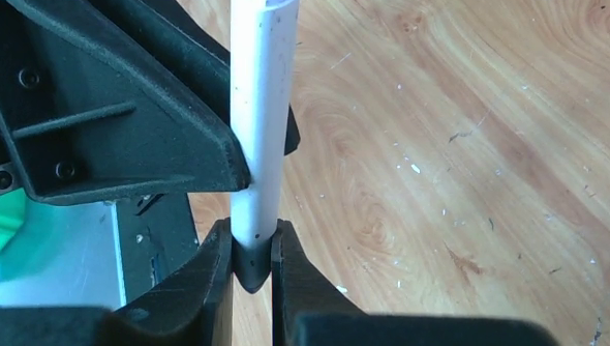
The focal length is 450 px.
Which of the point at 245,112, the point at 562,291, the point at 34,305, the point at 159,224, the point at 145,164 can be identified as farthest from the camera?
the point at 34,305

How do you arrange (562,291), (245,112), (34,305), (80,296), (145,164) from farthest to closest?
(34,305)
(80,296)
(562,291)
(145,164)
(245,112)

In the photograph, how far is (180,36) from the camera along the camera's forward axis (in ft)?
0.383

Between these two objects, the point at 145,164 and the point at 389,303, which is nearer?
the point at 145,164

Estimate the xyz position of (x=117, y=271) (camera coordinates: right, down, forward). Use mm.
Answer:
(-217, 114, 499)

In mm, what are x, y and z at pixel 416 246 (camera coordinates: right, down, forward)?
(72, 47, 294)

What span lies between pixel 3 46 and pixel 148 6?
0.146ft

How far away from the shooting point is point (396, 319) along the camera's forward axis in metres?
0.034

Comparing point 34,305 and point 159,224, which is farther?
point 34,305

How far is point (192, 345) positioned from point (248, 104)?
0.164 feet

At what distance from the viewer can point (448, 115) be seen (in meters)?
0.312

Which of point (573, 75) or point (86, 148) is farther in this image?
point (573, 75)

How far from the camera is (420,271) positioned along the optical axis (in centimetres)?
28.7

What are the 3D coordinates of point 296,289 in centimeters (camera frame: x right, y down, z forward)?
(-0.2, 2.2, 8.6)

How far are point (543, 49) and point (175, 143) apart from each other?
0.266 meters

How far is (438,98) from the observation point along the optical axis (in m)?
0.320

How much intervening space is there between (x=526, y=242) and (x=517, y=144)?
0.197 feet

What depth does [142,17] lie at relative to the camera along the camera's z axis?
12.0 centimetres

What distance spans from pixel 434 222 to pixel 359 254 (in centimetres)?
5.8

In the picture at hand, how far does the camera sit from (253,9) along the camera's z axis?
8.2 cm

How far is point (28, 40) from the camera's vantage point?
0.410 ft

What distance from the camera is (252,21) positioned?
0.083 m

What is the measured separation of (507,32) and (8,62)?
294 mm
